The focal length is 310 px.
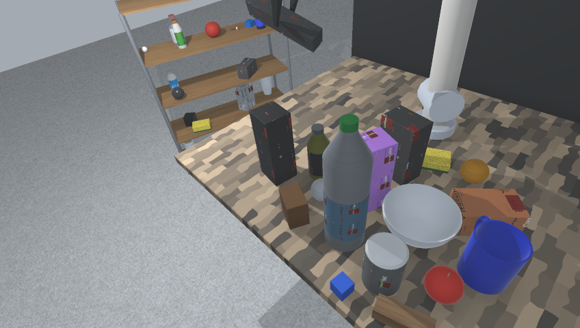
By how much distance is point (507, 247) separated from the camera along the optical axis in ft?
1.892

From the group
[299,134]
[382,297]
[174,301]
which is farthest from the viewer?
[174,301]

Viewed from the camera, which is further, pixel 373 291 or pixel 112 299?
pixel 112 299

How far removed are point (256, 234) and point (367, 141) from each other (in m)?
0.341

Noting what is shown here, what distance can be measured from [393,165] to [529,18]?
63.4cm

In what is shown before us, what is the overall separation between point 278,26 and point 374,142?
0.358 m

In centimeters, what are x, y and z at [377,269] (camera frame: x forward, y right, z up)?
(52.7, 14.8, -18.0)

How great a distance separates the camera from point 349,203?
55.7 centimetres

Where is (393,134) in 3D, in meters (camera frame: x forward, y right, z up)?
(0.724, 0.242, 0.070)

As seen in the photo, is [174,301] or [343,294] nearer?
[343,294]

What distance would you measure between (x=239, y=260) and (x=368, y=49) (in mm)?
1109

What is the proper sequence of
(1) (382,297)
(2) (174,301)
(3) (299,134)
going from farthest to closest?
1. (2) (174,301)
2. (3) (299,134)
3. (1) (382,297)

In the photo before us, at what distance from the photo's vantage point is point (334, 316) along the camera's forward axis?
1.239m

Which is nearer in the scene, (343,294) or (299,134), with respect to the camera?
(343,294)

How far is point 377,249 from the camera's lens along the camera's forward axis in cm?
53.8

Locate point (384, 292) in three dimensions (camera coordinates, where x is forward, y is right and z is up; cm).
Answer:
(57.0, 17.4, -23.7)

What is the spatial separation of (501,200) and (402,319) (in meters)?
0.333

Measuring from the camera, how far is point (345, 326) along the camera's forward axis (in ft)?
3.960

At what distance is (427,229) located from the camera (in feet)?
2.233

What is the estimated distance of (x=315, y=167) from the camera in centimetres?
79.6

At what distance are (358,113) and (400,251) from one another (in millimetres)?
603

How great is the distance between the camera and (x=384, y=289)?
1.841 ft

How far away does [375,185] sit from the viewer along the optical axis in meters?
0.677
